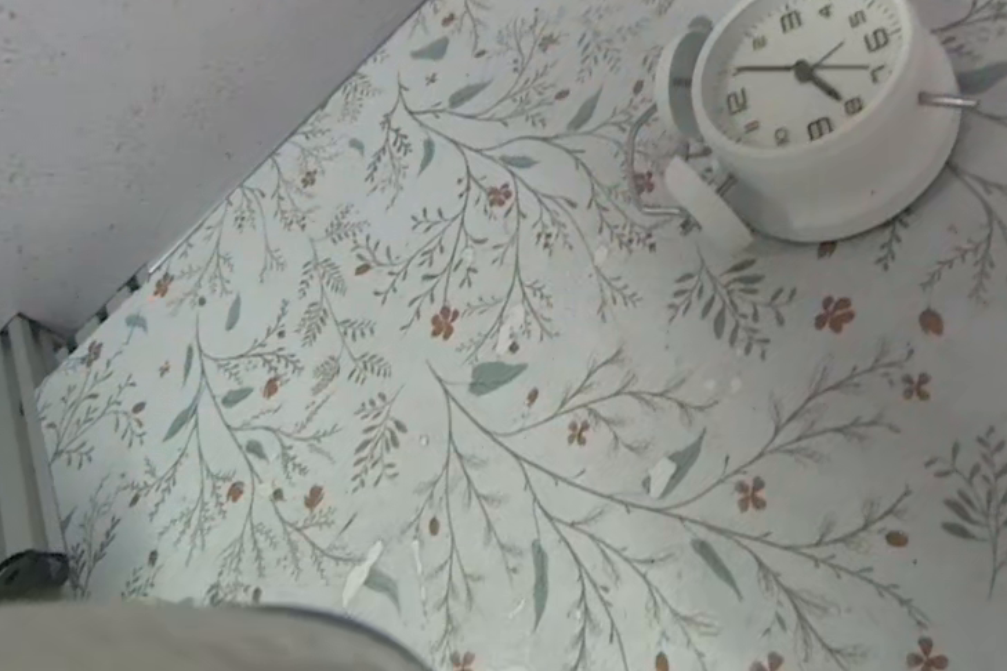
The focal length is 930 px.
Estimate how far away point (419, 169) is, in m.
0.57
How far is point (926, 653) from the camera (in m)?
0.32
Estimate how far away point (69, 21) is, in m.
0.63
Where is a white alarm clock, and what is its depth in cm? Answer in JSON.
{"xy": [812, 90], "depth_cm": 40.8}
